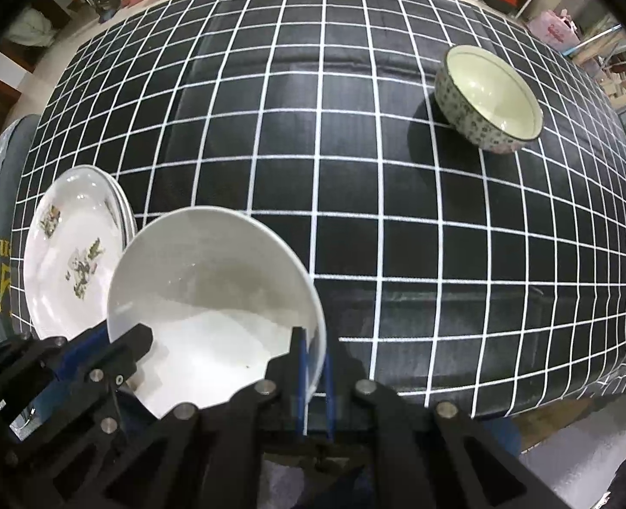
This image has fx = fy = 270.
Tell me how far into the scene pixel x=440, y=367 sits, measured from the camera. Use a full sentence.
Pixel x=440, y=367 lies at roughly 8.2 inches from the camera.

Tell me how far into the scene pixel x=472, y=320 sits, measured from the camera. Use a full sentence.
Pixel x=472, y=320 lies at roughly 8.3 inches from the camera.

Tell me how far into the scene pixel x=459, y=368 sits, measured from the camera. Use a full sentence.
Pixel x=459, y=368 lies at roughly 8.1 inches from the camera.

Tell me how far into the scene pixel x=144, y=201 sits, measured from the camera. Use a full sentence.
Pixel x=144, y=201 lies at roughly 8.9 inches from the camera.

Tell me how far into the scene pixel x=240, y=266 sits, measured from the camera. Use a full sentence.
Pixel x=240, y=266 lies at roughly 5.9 inches from the camera.

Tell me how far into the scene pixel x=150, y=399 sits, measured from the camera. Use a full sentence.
Pixel x=150, y=399 lies at roughly 4.6 inches from the camera.

